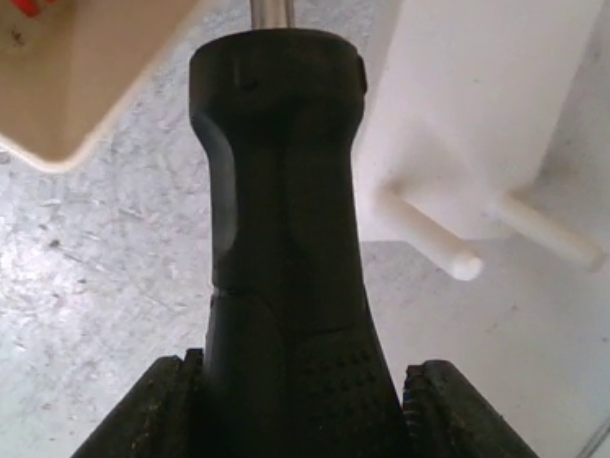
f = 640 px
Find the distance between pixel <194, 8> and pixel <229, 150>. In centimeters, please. About 7.6 centimeters
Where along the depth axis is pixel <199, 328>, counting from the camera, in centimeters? About 28.7 centimeters
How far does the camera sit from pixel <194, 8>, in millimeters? About 147 millimeters
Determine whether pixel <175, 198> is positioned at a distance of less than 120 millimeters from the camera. No
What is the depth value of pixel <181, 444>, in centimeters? About 7.5 centimeters
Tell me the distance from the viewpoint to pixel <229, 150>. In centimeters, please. About 8.5 centimeters
